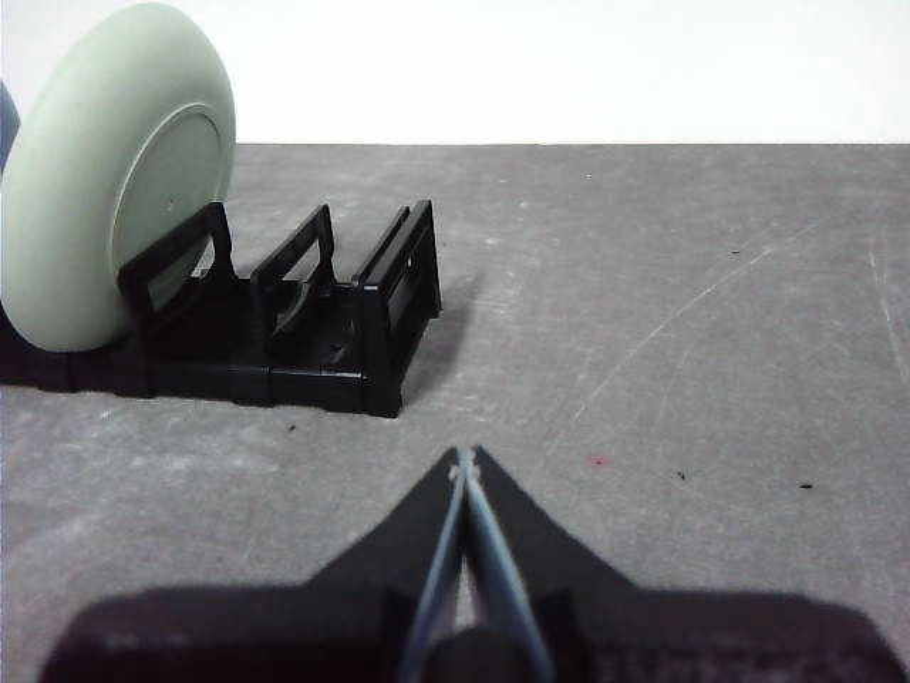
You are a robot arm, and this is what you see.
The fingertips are twelve centimetres off the work surface.
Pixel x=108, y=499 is zero centimetres above the work surface.
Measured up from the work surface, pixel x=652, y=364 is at zero centimetres.
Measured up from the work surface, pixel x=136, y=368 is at two centimetres.
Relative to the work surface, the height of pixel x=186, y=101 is fifteen centimetres.
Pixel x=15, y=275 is ten centimetres above the work surface.
